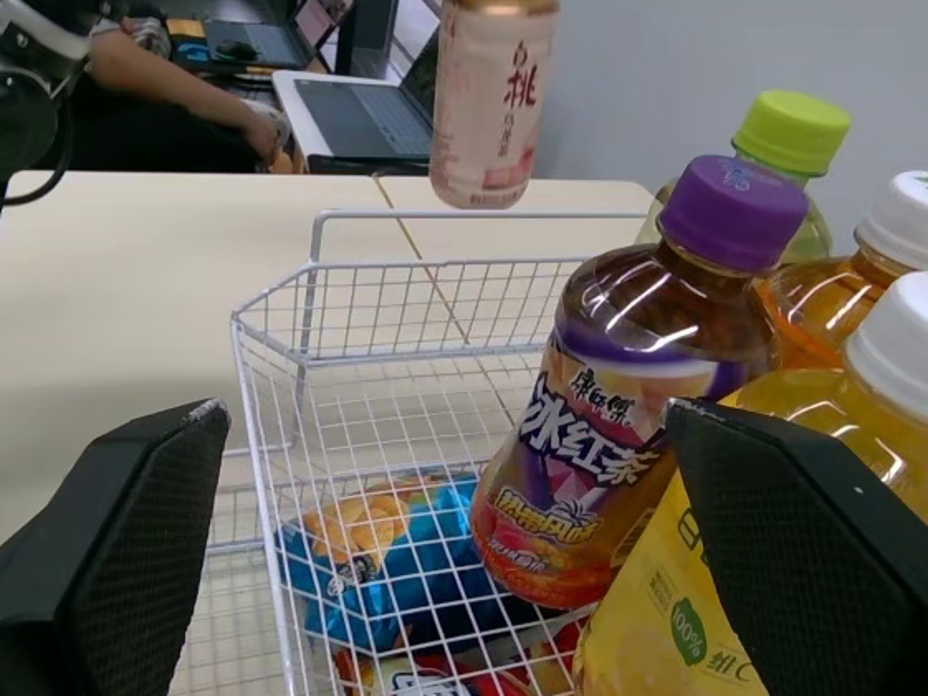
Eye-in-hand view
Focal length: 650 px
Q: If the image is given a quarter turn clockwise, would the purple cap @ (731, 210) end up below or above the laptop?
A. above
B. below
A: B
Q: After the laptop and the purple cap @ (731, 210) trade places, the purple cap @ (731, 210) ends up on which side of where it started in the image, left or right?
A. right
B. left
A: B
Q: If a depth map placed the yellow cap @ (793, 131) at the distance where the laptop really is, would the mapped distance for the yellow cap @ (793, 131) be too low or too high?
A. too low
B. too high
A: B
